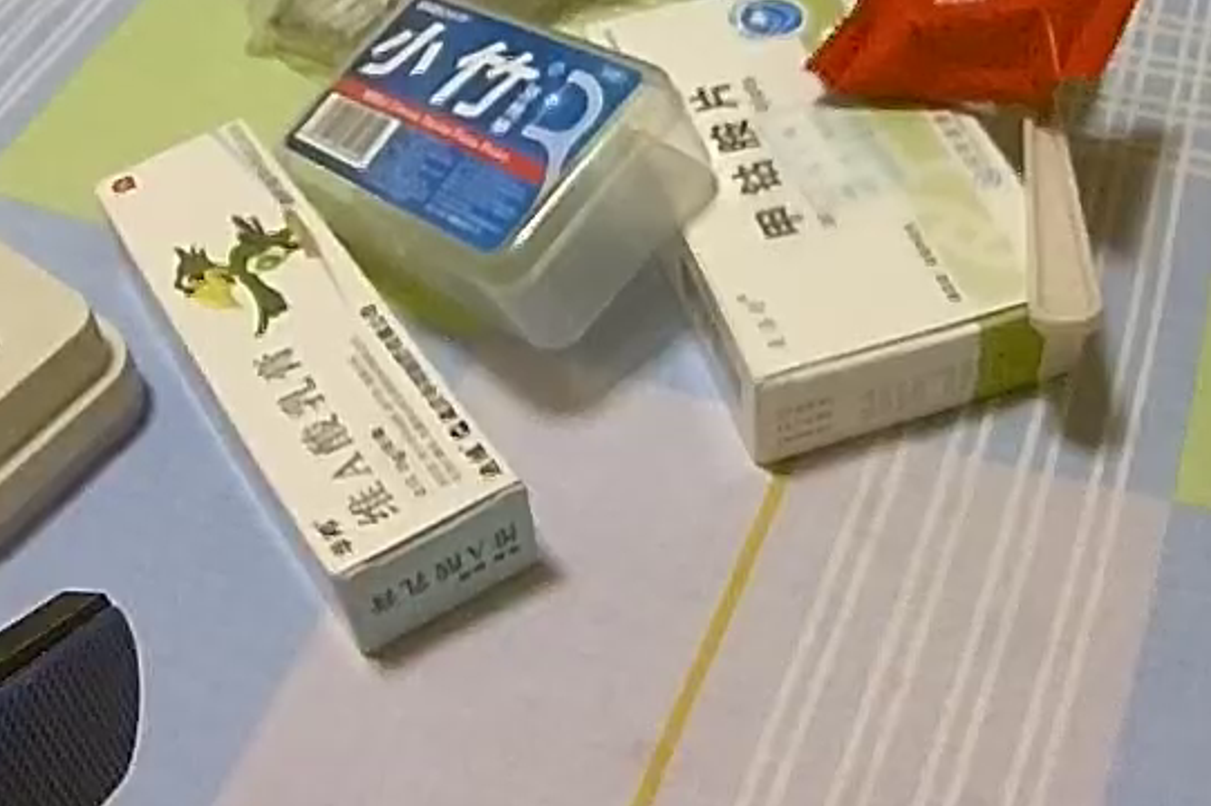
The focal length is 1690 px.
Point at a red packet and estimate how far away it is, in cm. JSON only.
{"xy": [959, 21], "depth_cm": 35.4}
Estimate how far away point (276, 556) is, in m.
0.32
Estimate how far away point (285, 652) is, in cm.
29.8
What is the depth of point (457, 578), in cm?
29.9
